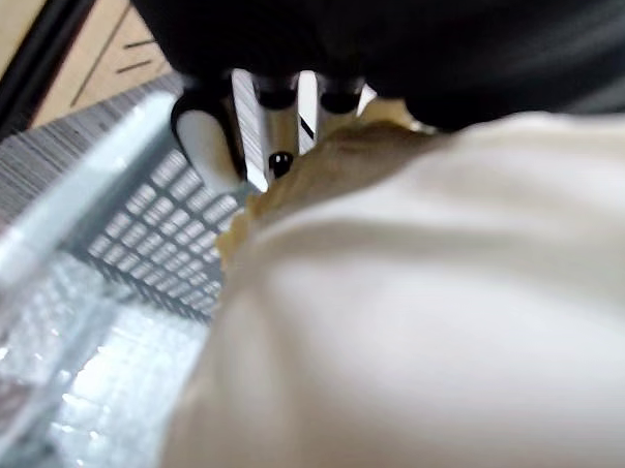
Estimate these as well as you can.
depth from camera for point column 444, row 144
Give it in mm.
69
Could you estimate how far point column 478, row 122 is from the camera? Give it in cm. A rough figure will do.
7
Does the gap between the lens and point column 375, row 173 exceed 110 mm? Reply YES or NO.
NO
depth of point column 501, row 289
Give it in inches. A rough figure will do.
2
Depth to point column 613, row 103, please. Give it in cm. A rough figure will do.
6
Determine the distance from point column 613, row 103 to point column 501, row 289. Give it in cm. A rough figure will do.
5
